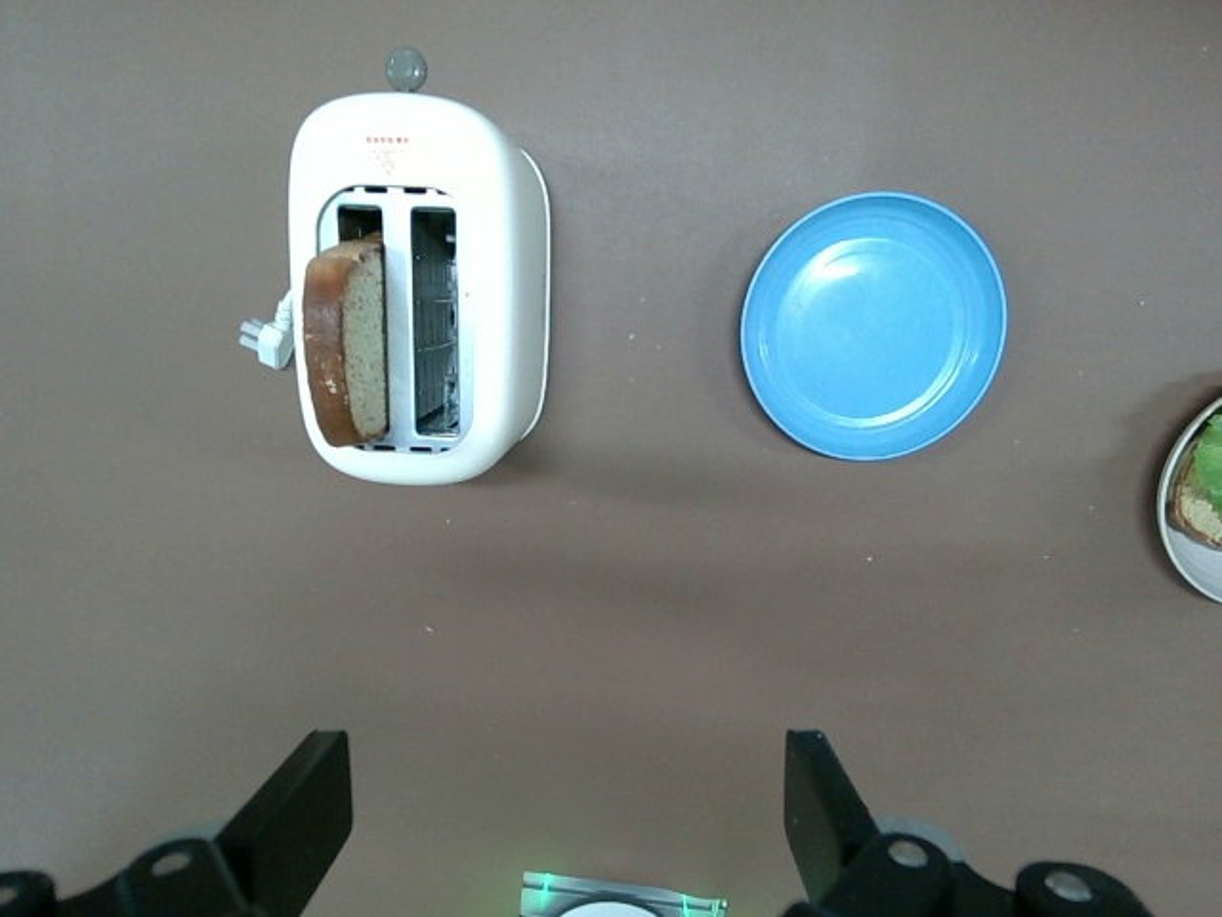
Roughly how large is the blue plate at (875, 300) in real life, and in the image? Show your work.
True size ≈ 19.8 cm
Edges: (873, 193), (873, 459)
Size in pixels = 459 - 193 = 266 px
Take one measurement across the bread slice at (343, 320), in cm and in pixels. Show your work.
True size ≈ 10.4 cm
Edges: (341, 242), (348, 445)
Size in pixels = √((348 - 341)² + (445 - 242)²) = 203 px
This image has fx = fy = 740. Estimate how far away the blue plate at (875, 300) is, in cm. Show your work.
Distance = focal length × true size / size in pixels = 740 × 19.8 / 266 = 55.1 cm
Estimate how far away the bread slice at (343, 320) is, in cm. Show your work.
Distance = focal length × true size / size in pixels = 740 × 10.4 / 203 = 37.9 cm
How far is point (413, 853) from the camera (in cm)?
69.5
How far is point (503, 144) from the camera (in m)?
0.414
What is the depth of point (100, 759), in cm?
68.1
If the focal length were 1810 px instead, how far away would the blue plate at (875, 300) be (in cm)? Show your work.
Distance = focal length × true size / size in pixels = 1810 × 19.8 / 266 = 134.7 cm
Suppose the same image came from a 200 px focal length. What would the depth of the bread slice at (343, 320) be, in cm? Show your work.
Distance = focal length × true size / size in pixels = 200 × 10.4 / 203 = 10.2 cm
